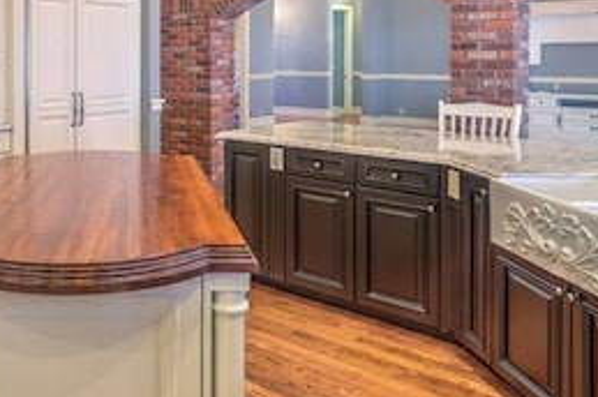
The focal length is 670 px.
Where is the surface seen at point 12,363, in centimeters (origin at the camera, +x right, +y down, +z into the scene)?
(-64, 37, 147)

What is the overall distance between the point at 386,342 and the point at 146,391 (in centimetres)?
212

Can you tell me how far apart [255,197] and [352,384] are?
1.37 m

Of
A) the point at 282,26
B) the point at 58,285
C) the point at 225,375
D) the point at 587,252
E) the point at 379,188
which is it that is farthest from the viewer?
the point at 282,26

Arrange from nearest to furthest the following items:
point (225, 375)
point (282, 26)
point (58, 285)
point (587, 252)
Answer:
point (58, 285), point (225, 375), point (587, 252), point (282, 26)

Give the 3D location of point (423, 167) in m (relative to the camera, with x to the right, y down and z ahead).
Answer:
(0.55, -0.17, 3.49)

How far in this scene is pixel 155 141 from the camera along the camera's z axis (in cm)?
570

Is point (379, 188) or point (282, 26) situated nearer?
point (379, 188)

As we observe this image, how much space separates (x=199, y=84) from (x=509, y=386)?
358 cm

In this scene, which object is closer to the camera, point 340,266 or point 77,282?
point 77,282

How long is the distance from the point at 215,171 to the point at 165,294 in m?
4.60

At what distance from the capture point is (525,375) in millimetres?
2989

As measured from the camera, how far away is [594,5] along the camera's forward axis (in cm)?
926

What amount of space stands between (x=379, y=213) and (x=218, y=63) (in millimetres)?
2701

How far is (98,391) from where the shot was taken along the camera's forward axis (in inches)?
60.2

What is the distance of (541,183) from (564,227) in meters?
0.48

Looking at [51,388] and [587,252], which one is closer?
[51,388]

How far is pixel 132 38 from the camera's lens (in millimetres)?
4795

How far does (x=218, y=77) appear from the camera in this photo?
582 cm

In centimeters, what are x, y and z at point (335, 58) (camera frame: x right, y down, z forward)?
(56, -239, 1177)

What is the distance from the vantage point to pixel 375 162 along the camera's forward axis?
3613mm

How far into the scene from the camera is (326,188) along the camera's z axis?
379 cm

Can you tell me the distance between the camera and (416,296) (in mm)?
3618
